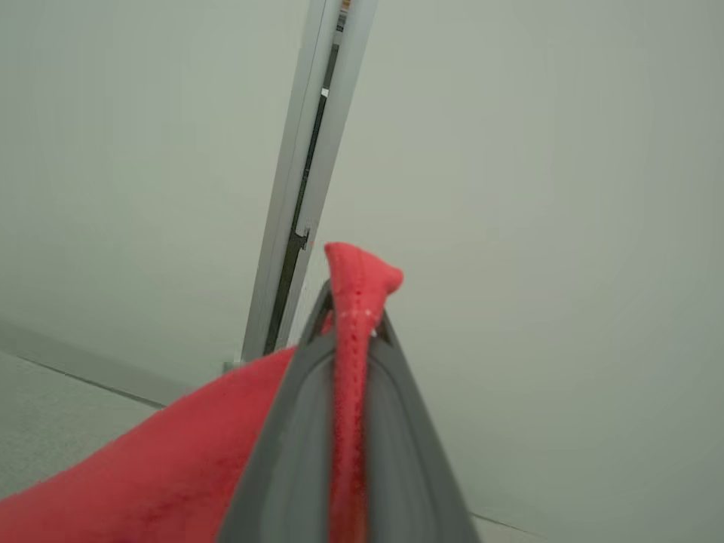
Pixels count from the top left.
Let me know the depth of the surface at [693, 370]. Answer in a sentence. The distance between the lens and the surface at [693, 370] is 53.7 cm.
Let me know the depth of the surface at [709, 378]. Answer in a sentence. The distance between the lens and the surface at [709, 378] is 53.8 cm.
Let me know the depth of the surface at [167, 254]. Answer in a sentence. The distance between the lens and the surface at [167, 254] is 57.4 cm.
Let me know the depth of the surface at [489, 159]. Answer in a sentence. The distance between the lens and the surface at [489, 159] is 47.6 cm.
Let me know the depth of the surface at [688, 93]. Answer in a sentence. The distance between the lens and the surface at [688, 93] is 42.2 cm.
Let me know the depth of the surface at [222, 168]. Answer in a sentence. The distance between the lens and the surface at [222, 168] is 51.7 cm.
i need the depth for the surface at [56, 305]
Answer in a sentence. The estimated depth of the surface at [56, 305] from the camera is 63.1 cm.
